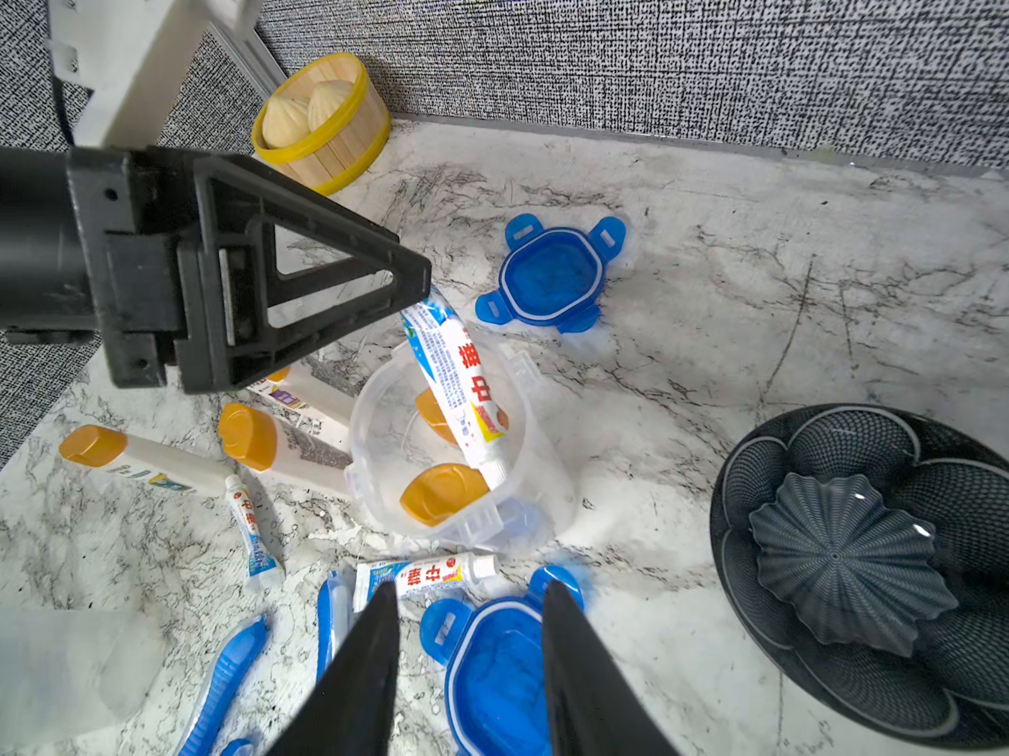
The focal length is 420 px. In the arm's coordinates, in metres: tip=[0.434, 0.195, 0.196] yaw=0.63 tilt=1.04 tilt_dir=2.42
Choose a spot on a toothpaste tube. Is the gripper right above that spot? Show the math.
Toothpaste tube: pixel (446, 353)
Where the gripper would land: (583, 625)
Offset right in the image ~ -0.025 m
Offset up in the image ~ 0.088 m
Image right, in the arm's axes = (cos(yaw), sin(yaw)) = (cos(0.63), sin(0.63)) = (0.808, 0.589)
Image up, in the arm's axes = (-sin(yaw), cos(yaw)) = (-0.589, 0.808)
Move = offset right * image right + offset up * image up = -0.025 * (0.808, 0.589) + 0.088 * (-0.589, 0.808) = (-0.072, 0.056) m
Goal = tip + move = (0.434, 0.195) + (-0.072, 0.056) = (0.362, 0.251) m
Length of the move = sqrt((-0.072)**2 + 0.056**2) = 0.091 m
Lined up (within 0.02 m)? 0.091 >= 0.02, so no
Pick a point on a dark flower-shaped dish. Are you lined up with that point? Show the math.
Dark flower-shaped dish: pixel (904, 571)
Where the gripper would land: (583, 625)
Offset right in the image ~ 0.148 m
Offset up in the image ~ 0.020 m
Image right, in the arm's axes = (cos(yaw), sin(yaw)) = (cos(0.63), sin(0.63)) = (0.808, 0.589)
Image up, in the arm's axes = (-sin(yaw), cos(yaw)) = (-0.589, 0.808)
Move = offset right * image right + offset up * image up = 0.148 * (0.808, 0.589) + 0.020 * (-0.589, 0.808) = (0.108, 0.103) m
Goal = tip + move = (0.434, 0.195) + (0.108, 0.103) = (0.542, 0.298) m
Length of the move = sqrt(0.108**2 + 0.103**2) = 0.149 m
Lined up (within 0.02 m)? 0.149 >= 0.02, so no
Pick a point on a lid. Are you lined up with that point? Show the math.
Lid: pixel (93, 445)
Where the gripper would land: (583, 625)
Offset right in the image ~ -0.304 m
Offset up in the image ~ 0.098 m
Image right, in the arm's axes = (cos(yaw), sin(yaw)) = (cos(0.63), sin(0.63)) = (0.808, 0.589)
Image up, in the arm's axes = (-sin(yaw), cos(yaw)) = (-0.589, 0.808)
Move = offset right * image right + offset up * image up = -0.304 * (0.808, 0.589) + 0.098 * (-0.589, 0.808) = (-0.303, -0.100) m
Goal = tip + move = (0.434, 0.195) + (-0.303, -0.100) = (0.131, 0.095) m
Length of the move = sqrt((-0.303)**2 + (-0.100)**2) = 0.319 m
Lined up (within 0.02 m)? 0.319 >= 0.02, so no
